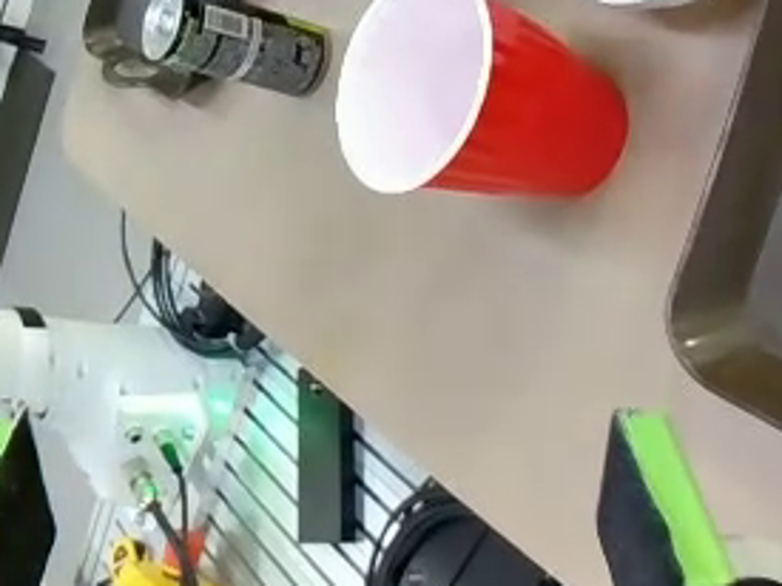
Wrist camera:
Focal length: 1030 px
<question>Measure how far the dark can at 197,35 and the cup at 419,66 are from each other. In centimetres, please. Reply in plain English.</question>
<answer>Just about 22.4 cm.</answer>
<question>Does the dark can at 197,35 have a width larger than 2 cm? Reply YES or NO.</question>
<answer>YES.</answer>
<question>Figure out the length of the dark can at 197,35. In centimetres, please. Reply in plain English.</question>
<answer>It comes to about 12.1 cm.</answer>
